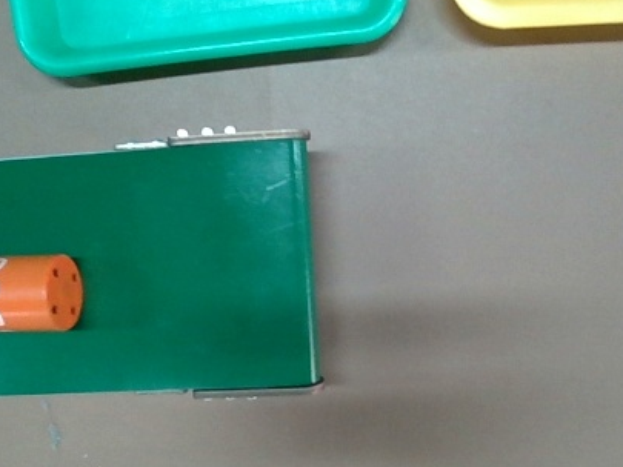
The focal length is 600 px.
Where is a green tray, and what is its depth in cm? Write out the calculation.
Location: (185, 234)
Endpoints: (58, 157), (69, 390)
Apparent span = sqrt((69 - 58)**2 + (390 - 157)**2) = 233 px
Physical span ~ 14.4 cm
Distance = focal length * physical span / apparent span = 600 * 14.4 / 233 = 37.1 cm
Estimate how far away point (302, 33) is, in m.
0.377
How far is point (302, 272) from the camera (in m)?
0.361
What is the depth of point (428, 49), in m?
0.394
